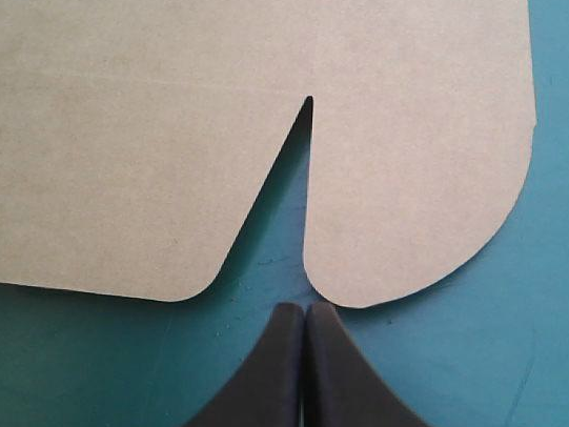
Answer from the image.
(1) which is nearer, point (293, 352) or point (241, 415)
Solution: point (241, 415)
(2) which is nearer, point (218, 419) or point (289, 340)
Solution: point (218, 419)
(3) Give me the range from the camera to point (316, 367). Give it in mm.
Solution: 91
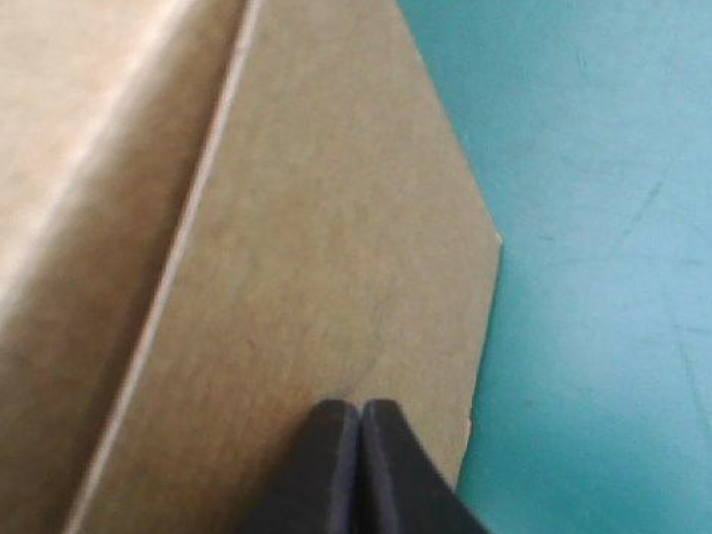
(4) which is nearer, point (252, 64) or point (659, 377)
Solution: point (252, 64)
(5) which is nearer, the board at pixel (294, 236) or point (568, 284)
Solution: board at pixel (294, 236)
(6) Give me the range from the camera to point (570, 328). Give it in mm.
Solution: 238
